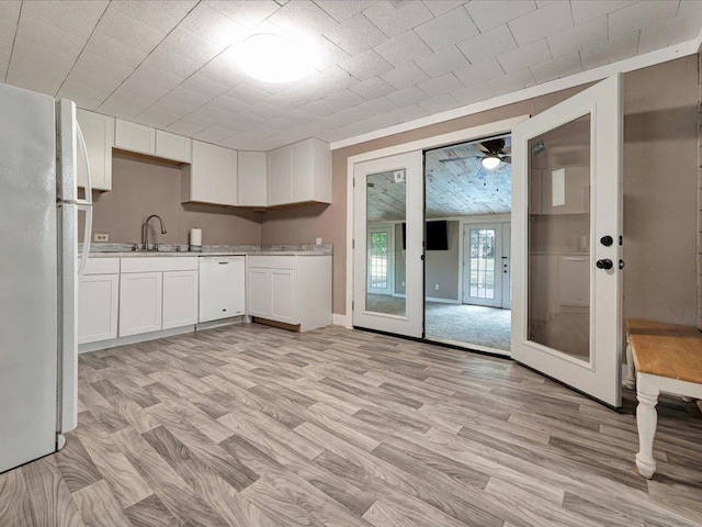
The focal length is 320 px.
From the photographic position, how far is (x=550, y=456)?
1487 mm

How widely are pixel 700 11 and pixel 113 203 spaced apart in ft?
16.6

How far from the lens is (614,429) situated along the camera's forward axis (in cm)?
171

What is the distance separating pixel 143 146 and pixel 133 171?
385 mm

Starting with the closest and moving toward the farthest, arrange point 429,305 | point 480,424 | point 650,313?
point 480,424 → point 650,313 → point 429,305

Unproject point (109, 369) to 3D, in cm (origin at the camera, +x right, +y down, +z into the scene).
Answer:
(-193, 84, 255)

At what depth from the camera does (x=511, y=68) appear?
2430 millimetres

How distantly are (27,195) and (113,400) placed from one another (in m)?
1.34

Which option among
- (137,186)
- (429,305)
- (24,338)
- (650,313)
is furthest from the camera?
(429,305)

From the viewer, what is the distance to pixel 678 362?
142cm

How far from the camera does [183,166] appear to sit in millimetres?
4133

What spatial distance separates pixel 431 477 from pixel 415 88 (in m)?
2.78

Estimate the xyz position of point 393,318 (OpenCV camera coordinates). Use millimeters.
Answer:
(479, 628, 3625)

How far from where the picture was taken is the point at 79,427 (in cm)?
170

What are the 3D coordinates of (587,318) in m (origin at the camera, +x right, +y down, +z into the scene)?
(1.61, 0.38, 2.17)

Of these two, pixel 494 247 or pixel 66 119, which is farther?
pixel 494 247

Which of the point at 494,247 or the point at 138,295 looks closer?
the point at 138,295

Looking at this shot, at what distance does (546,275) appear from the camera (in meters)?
2.59

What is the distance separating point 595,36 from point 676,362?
6.58 ft

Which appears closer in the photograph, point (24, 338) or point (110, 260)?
point (24, 338)

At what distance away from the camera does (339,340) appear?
11.3 feet

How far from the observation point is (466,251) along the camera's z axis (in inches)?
282

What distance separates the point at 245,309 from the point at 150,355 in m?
1.40
